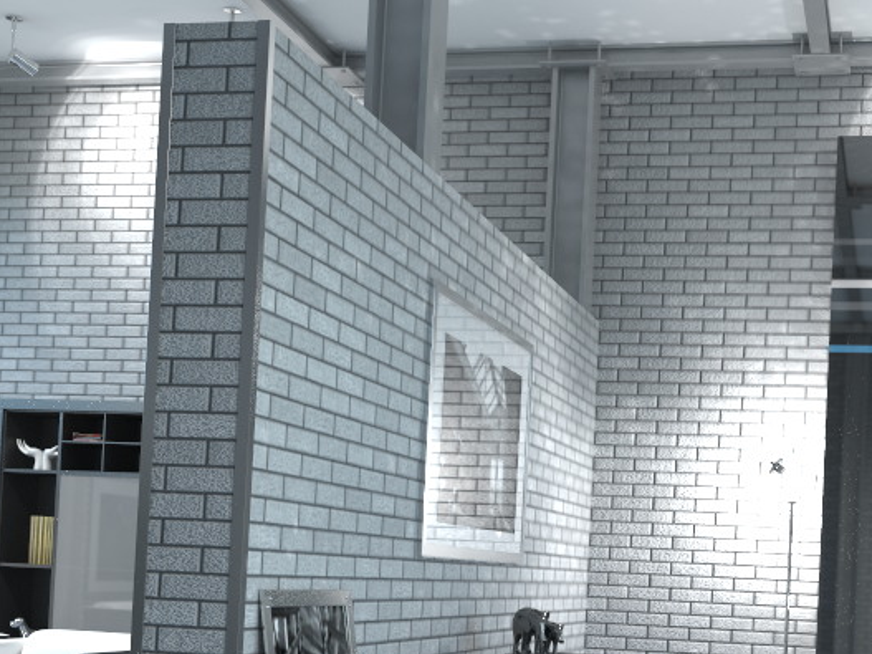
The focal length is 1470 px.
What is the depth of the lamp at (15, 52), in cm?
814.0
